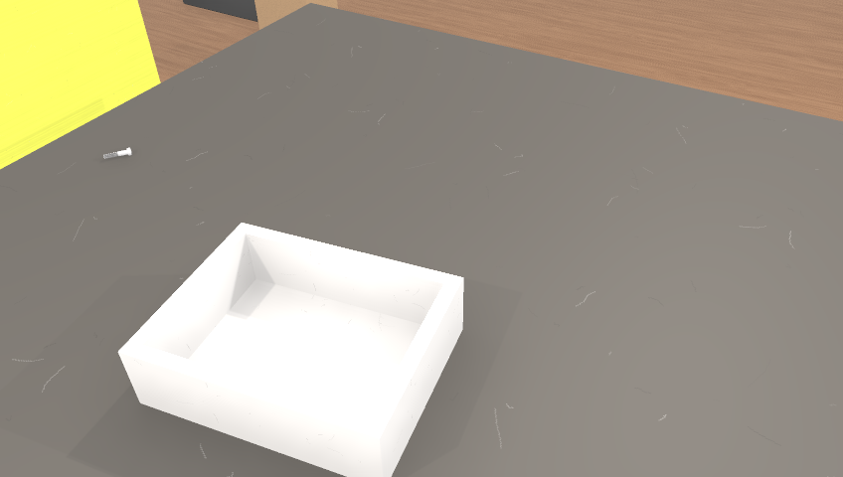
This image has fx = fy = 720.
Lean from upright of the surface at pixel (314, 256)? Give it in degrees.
approximately 1°

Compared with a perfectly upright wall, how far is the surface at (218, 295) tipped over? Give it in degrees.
approximately 0°

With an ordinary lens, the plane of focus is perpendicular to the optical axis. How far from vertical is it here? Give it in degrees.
approximately 39°

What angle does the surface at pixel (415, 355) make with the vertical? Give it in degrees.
approximately 89°

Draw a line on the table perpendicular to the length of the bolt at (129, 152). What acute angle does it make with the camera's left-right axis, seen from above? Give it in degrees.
approximately 69°

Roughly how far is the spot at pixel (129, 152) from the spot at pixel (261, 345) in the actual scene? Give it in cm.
approximately 19.3 cm

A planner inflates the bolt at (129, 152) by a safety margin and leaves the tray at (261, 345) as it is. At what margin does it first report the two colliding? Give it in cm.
approximately 14.4 cm

